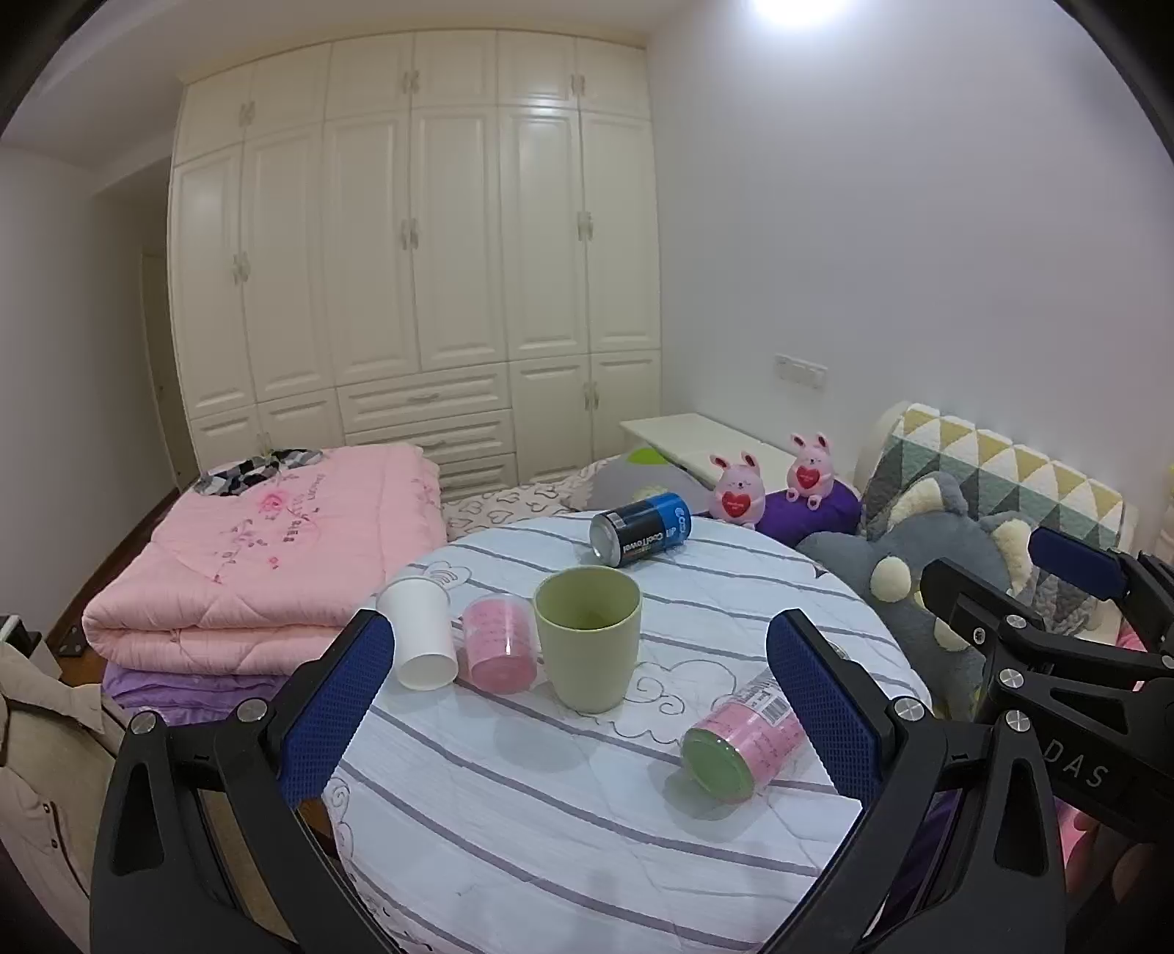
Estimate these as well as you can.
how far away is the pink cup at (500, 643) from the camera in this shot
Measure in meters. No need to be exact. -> Around 0.33m.
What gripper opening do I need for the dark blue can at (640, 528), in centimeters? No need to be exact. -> Around 6cm.
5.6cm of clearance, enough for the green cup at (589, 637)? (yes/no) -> No.
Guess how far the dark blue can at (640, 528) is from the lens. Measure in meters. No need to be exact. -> Around 0.50m.
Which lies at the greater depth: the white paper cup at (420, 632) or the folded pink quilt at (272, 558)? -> The folded pink quilt.
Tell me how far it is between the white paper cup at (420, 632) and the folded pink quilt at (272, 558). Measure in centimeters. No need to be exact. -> Around 70cm.
